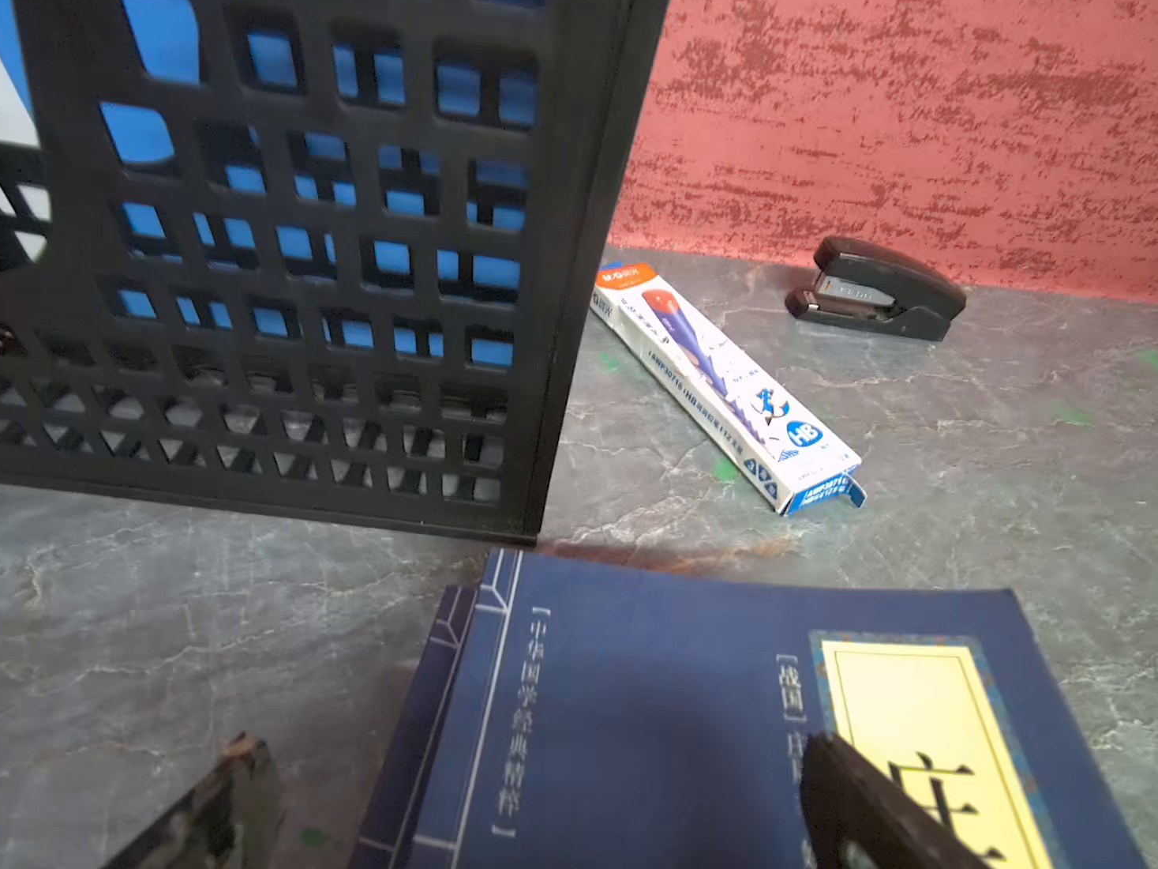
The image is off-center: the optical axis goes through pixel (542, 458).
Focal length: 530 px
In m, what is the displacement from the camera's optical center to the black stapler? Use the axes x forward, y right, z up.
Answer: (0.353, 0.226, 0.105)
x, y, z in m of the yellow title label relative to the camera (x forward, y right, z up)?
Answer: (0.114, 0.080, -0.049)
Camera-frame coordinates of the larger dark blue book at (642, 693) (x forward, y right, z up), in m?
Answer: (0.128, 0.025, -0.052)
